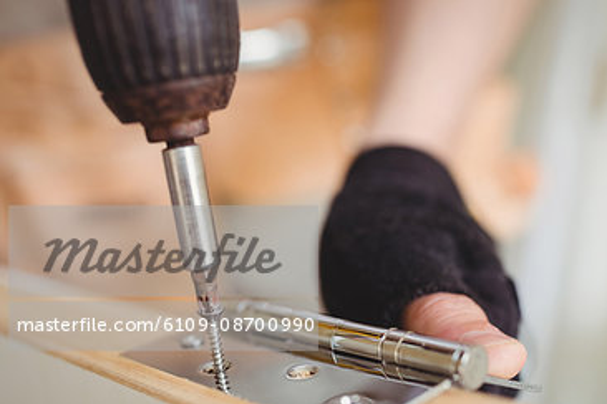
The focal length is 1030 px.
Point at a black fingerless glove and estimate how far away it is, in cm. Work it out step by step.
Location: (407, 244)
Edges: (334, 201), (519, 313)
Apparent size = sqrt((519 - 334)^2 + (313 - 201)^2) = 216 px
Real size ≈ 7.5 cm
Depth = focal length * real size / apparent size = 1030 * 7.5 / 216 = 35.8 cm
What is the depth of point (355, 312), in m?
0.34
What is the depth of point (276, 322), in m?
0.32
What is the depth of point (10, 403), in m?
0.32
